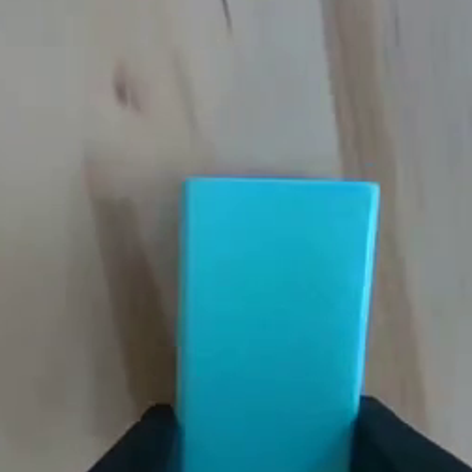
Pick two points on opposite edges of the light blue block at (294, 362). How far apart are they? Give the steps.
True size ≈ 2.8 cm
Edges: (179, 358), (362, 365)
Apparent size = √((362 − 179)² + (365 − 358)²) = 183 px
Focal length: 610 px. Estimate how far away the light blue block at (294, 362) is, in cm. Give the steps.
Distance = focal length × true size ÷ apparent size = 610 × 2.8 ÷ 183 = 9.3 cm
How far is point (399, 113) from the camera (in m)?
0.10
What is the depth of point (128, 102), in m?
0.10
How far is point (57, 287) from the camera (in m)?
0.11
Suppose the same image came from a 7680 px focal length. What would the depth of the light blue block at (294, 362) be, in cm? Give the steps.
Distance = focal length × true size ÷ apparent size = 7680 × 2.8 ÷ 183 = 117.5 cm
